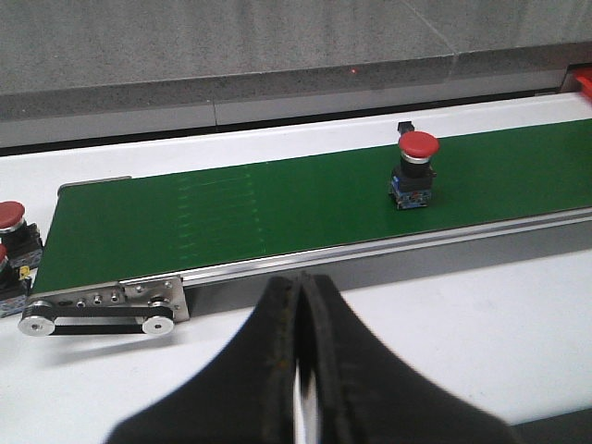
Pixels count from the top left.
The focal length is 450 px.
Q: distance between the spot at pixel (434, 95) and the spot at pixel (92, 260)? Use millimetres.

562 mm.

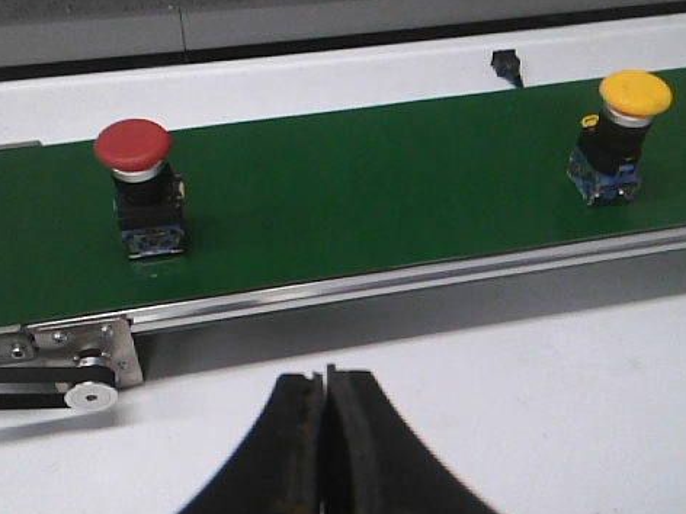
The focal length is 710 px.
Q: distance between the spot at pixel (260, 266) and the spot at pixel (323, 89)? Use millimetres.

274 mm.

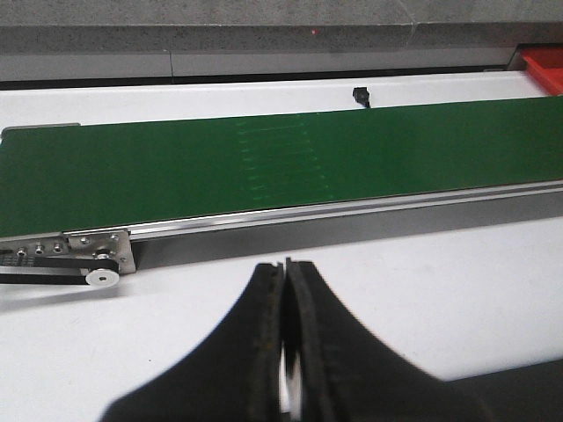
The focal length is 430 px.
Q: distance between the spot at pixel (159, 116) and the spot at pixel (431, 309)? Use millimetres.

428 mm.

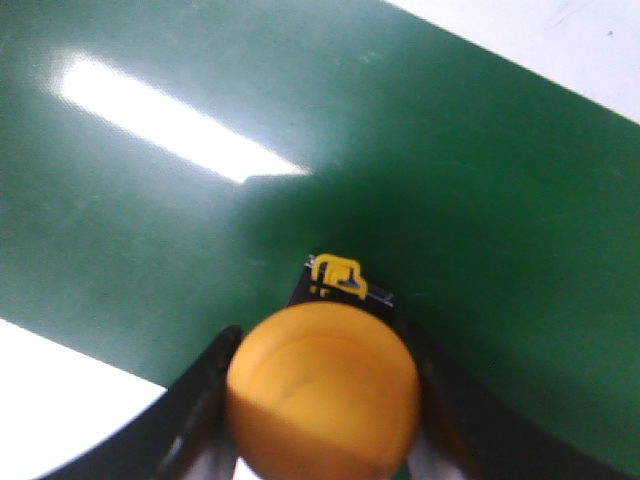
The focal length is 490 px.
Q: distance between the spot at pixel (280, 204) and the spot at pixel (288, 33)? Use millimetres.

55 mm.

